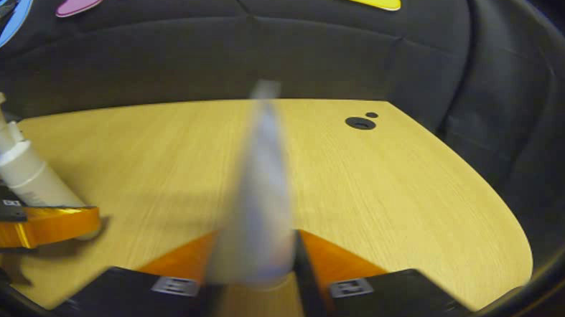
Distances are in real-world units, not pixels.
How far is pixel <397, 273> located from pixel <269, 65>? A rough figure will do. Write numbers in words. forty-five centimetres
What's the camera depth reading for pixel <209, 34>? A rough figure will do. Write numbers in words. thirty-three centimetres
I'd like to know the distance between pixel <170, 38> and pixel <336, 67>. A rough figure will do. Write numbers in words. thirty-six centimetres
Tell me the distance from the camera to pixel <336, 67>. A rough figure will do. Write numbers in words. forty-three centimetres
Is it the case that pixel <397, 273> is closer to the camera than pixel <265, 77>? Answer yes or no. yes
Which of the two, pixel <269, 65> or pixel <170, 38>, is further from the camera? pixel <269, 65>
